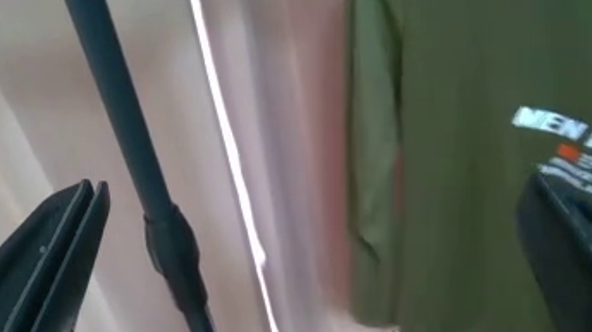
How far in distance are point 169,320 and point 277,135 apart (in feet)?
1.206

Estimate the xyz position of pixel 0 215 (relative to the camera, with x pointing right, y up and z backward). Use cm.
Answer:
(-36.8, -6.1, -67.2)

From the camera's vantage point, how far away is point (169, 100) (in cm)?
65.2

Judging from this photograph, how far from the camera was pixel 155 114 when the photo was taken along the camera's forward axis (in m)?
0.659

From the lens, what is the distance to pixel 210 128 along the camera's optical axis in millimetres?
686

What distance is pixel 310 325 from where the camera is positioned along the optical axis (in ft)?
3.185

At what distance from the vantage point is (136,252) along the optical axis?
30.17 inches

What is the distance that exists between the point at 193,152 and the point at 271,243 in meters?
0.201

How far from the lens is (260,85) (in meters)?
0.683

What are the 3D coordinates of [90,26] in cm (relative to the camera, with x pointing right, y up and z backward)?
(-11.6, 7.8, -31.5)

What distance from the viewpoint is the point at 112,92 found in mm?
336

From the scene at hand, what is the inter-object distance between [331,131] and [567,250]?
642 mm

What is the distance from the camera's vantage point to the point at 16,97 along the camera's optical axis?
577 millimetres

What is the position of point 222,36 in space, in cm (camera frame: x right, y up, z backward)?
(-8.2, 14.2, -62.9)

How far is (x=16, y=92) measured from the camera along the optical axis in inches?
22.67
